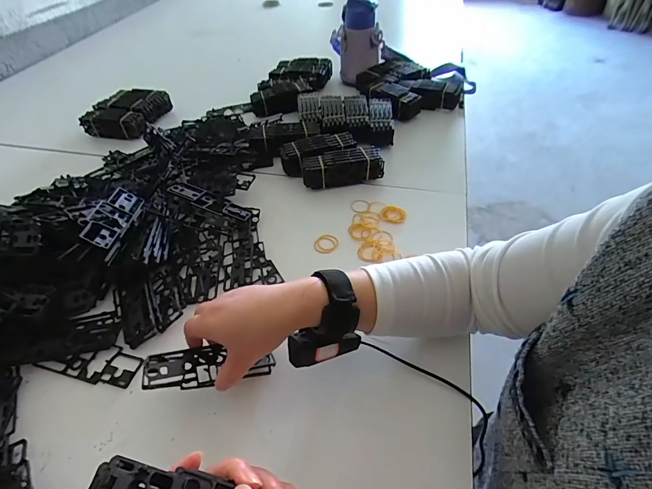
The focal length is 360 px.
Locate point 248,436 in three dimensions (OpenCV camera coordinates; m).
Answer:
(-0.077, 0.192, 0.362)

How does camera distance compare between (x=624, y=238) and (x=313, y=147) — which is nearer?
(x=624, y=238)

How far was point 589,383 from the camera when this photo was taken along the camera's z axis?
0.231 m

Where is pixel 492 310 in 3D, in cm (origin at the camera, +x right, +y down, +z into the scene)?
(15.0, 5.9, 32.5)

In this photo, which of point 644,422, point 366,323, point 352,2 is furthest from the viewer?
point 352,2

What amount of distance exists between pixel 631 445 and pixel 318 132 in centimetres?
57.9

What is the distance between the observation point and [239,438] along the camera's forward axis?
14.20 inches

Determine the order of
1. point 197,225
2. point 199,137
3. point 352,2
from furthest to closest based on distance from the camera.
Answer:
point 352,2 > point 199,137 > point 197,225

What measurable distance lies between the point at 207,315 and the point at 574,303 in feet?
0.940

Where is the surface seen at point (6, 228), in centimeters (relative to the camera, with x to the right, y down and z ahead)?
(-39.4, -2.0, 44.6)

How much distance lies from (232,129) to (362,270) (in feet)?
1.597

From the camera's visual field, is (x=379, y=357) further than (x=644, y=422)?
Yes

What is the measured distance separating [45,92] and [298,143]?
43.81 inches

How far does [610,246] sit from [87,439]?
18.12 inches

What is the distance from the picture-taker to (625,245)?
8.05 inches

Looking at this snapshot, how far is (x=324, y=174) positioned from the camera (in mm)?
575

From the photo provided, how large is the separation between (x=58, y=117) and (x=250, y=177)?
3.582ft

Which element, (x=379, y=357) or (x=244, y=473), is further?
(x=379, y=357)

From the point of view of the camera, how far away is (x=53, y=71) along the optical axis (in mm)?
1197

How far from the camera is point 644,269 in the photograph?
193 millimetres

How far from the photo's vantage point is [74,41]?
4.012 feet

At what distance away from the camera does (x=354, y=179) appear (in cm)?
59.2

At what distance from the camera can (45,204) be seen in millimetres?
494
